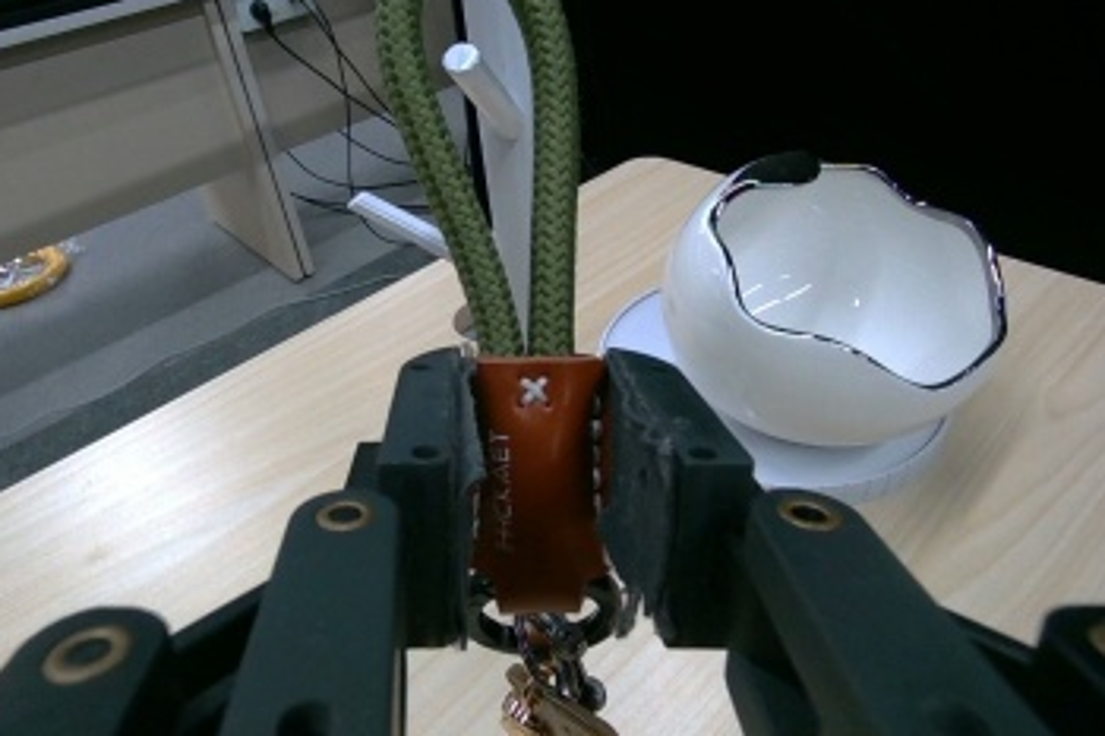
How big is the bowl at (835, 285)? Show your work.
Physical size ≈ 12.4 cm
Opposite edges: (676, 237), (987, 375)
Size in the image = √((987 - 676)² + (375 - 237)²) = 340 px
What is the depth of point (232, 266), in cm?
208.9
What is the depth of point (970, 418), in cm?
31.6
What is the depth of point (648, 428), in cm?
8.4
